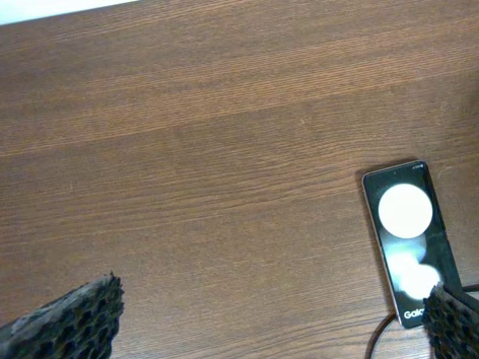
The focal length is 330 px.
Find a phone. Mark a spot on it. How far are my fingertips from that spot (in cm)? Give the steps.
Where the fingertips would meet: pixel (277, 299), depth: about 9.5 cm
Phone: pixel (398, 187), depth: about 34.5 cm
Ahead = object depth - fingertip depth = 34.5 - 9.5 = 25.0 cm
Right of the fingertips: about 12.4 cm
Down from the fingertips: about -3.0 cm
Distance = sqrt(ahead^2 + right^2 + down^2) = sqrt(25.0^2 + 12.4^2 + (-3.0)^2) = 28.1 cm
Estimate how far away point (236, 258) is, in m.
0.351
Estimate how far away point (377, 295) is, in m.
0.348
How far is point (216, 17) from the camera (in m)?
0.366
